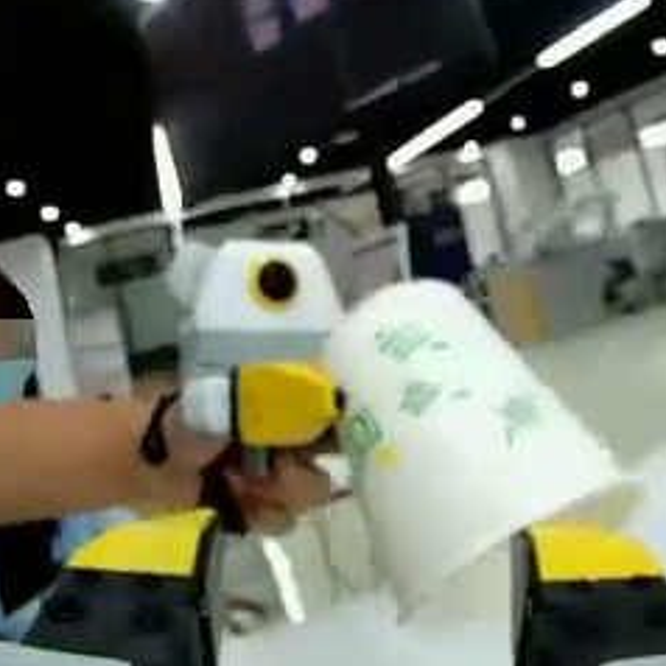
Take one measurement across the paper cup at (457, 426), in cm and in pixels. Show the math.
Real span ≈ 5.6 cm
Endpoints: (351, 475), (545, 386)
Apparent span = √((545 - 351)² + (475 - 386)²) = 213 px
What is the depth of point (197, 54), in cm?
82.7
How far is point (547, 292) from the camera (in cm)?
527.7
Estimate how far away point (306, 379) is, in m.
0.169
